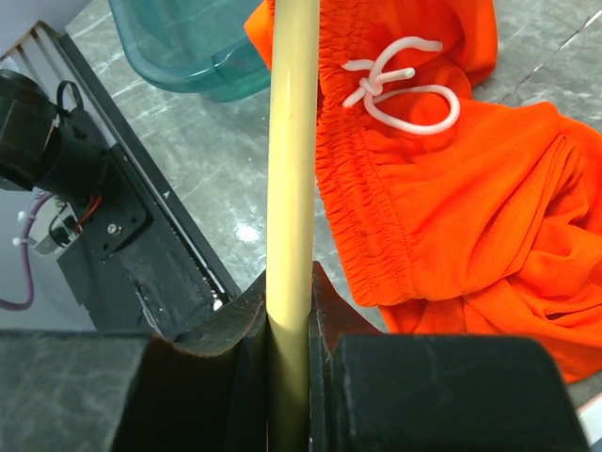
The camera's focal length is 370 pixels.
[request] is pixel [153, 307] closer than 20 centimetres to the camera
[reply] No
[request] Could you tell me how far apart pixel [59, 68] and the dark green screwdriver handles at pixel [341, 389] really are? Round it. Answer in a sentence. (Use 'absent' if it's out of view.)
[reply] absent
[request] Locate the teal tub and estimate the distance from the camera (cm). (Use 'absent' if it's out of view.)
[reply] [189, 48], 43 centimetres
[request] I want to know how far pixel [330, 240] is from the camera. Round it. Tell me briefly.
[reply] Close to 31 centimetres.
